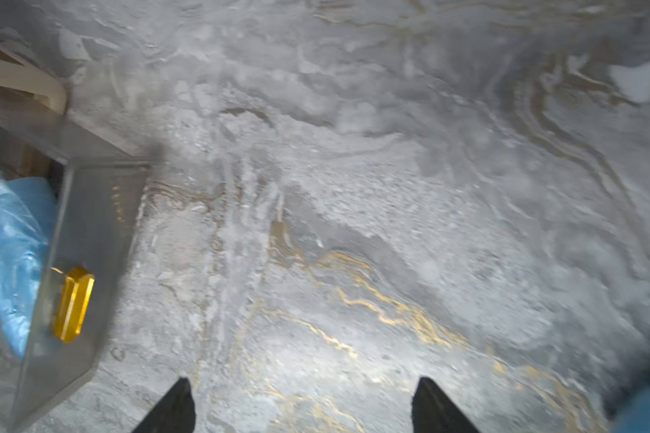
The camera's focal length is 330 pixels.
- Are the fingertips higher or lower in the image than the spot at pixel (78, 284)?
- Lower.
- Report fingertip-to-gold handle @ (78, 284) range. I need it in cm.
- Roughly 18.2 centimeters.
